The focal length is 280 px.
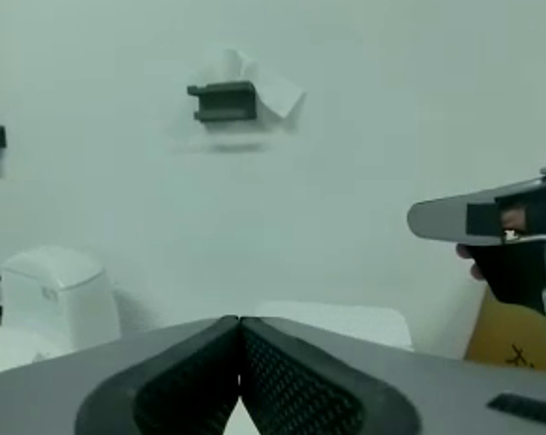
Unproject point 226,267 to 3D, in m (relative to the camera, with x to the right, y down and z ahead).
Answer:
(-0.148, 0.162, 0.904)

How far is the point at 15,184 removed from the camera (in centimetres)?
92.6

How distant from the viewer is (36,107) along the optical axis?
814 mm

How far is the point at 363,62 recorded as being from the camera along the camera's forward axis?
0.677m

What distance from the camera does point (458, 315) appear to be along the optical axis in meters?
0.875

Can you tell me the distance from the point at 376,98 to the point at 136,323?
116.0cm

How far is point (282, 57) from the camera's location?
2.274ft

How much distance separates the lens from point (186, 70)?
0.729m

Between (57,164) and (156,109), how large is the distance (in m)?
0.487

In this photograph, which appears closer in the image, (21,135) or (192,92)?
(192,92)

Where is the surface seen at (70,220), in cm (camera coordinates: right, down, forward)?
(-77.6, 3.0, 93.7)

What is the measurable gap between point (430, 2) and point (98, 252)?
136.0 cm

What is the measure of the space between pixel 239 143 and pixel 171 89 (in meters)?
0.267

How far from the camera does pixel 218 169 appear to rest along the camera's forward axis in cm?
80.9

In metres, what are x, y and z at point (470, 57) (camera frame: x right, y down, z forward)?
(0.553, -0.415, 0.632)

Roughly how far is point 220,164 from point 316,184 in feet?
0.923

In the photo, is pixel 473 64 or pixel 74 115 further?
pixel 74 115

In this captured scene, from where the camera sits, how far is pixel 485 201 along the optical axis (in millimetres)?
198

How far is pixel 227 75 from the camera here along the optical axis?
0.665 m

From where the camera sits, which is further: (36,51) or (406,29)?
(36,51)

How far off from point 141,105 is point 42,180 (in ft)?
1.851
